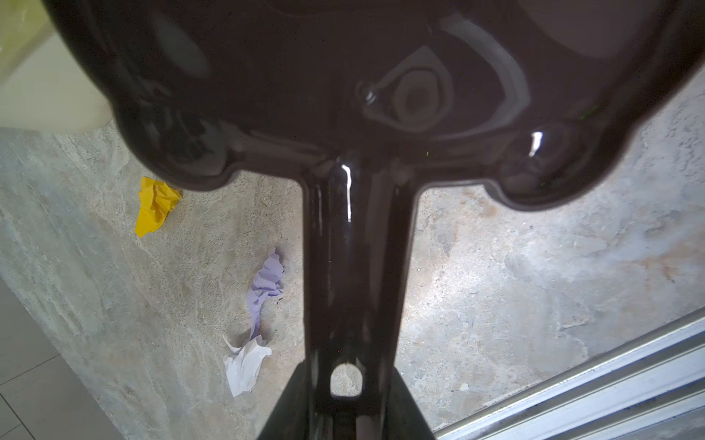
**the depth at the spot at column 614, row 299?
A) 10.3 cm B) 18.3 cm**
B

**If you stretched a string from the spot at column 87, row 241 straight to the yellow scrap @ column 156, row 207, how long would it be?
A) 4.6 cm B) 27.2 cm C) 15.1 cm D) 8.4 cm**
C

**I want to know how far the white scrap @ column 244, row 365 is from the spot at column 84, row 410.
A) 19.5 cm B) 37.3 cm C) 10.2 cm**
B

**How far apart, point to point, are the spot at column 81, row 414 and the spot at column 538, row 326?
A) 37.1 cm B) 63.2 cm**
B

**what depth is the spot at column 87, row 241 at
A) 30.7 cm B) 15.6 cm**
A

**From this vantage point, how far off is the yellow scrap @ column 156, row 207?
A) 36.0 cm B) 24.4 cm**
B

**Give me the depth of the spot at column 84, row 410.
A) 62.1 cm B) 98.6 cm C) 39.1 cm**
C

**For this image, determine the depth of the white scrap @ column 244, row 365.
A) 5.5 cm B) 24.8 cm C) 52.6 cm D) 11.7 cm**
B

